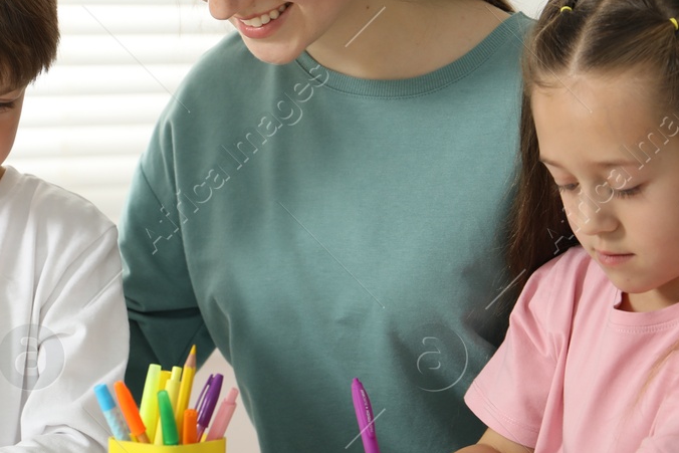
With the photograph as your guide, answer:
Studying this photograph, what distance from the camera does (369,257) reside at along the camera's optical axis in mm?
1427

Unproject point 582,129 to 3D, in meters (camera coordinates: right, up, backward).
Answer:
(0.19, 0.08, -1.12)

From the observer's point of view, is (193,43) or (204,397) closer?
(204,397)

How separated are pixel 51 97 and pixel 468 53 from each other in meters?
1.41

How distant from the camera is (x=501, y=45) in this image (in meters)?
1.43

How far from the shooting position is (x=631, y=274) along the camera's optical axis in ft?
3.71

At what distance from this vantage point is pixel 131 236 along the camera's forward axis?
1.52 metres

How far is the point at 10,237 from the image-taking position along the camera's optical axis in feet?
4.25

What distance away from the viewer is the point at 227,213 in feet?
4.87

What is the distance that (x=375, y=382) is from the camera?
1446 mm

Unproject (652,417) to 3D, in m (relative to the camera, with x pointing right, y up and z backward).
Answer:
(0.24, -0.15, -1.12)

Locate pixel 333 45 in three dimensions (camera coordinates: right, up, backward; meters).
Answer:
(-0.01, 0.19, -1.47)

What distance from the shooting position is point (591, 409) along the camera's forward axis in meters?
1.18

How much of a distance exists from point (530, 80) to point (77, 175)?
1647 millimetres

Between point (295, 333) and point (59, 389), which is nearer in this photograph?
point (59, 389)

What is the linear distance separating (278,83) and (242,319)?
0.83 ft

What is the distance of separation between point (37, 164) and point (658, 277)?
175cm

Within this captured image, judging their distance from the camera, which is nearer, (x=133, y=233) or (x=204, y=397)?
(x=204, y=397)

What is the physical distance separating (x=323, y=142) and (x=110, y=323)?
1.07 feet

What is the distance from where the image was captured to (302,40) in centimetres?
132

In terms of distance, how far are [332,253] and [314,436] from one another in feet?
0.66

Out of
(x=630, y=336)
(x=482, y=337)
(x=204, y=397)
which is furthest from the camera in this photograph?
(x=482, y=337)

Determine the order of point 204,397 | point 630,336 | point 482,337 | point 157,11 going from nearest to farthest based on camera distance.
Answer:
point 204,397, point 630,336, point 482,337, point 157,11
